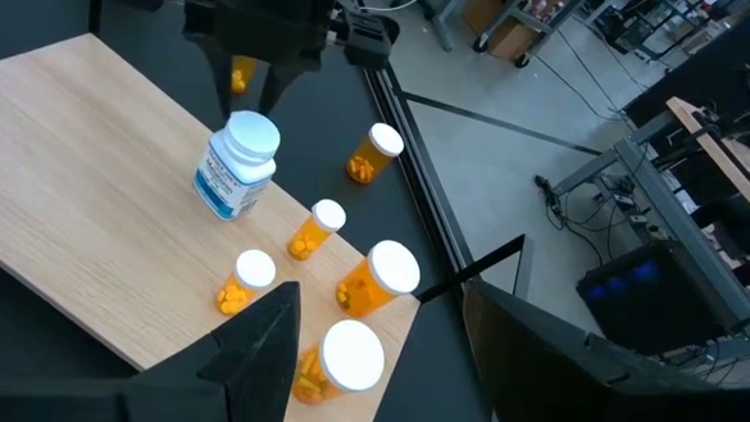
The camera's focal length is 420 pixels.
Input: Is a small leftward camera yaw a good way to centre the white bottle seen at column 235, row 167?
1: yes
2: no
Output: 1: yes
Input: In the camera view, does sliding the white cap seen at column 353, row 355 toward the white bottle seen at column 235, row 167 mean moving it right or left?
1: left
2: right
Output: 1: left
